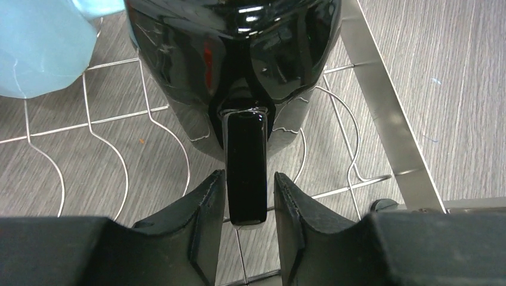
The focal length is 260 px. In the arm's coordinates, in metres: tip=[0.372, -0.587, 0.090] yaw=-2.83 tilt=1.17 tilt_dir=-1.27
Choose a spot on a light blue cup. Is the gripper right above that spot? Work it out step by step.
Light blue cup: pixel (48, 30)
Where the gripper would land: (248, 175)
Error right in the image ≈ -0.109 m
Error up in the image ≈ 0.071 m
Image right, in the arm's axes = (cos(yaw), sin(yaw)) = (cos(-2.83), sin(-2.83)) = (-0.952, -0.307)
Image up, in the arm's axes = (-sin(yaw), cos(yaw)) = (0.307, -0.952)
Move = error right × image right + error up × image up = -0.109 × (-0.952, -0.307) + 0.071 × (0.307, -0.952) = (0.126, -0.034) m
Goal = tip + move = (0.372, -0.587) + (0.126, -0.034) = (0.498, -0.621) m
Length of the move = √(0.126² + (-0.034)²) = 0.131 m
Lined up (within 0.02 m)? 0.131 ≥ 0.02, so no
